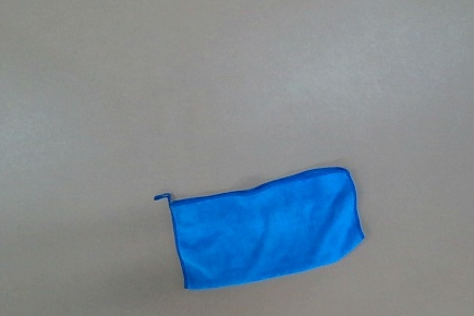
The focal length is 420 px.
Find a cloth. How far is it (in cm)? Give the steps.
Location: (293, 225)
Edge pixels: (175, 243), (356, 213)
Span in pixels = sqrt((356 - 175)^2 + (243 - 213)^2) = 183 px
Real span ≈ 28.5 cm
Depth = focal length * real span / span in pixels = 420 * 28.5 / 183 = 65.4 cm
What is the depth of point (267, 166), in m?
0.647
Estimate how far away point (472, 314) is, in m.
0.672
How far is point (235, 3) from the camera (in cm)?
61.7
